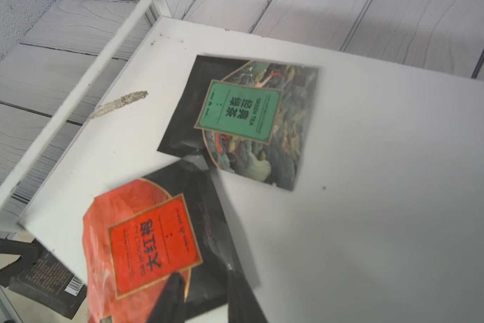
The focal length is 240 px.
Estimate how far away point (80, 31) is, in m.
0.54
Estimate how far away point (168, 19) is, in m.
0.22
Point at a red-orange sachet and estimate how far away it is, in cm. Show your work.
Position in the image: (144, 246)
Edges: (87, 277), (226, 223)
Apparent span = √((226 − 87)² + (277 − 223)²) = 149 px
Physical span ≈ 8.5 cm
Distance = focal length × physical span / apparent span = 240 × 8.5 / 149 = 13.7 cm
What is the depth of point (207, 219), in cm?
13.6
